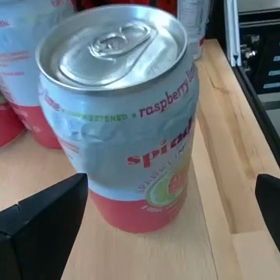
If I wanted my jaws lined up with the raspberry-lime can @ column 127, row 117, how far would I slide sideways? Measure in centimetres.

left by 1.8 cm

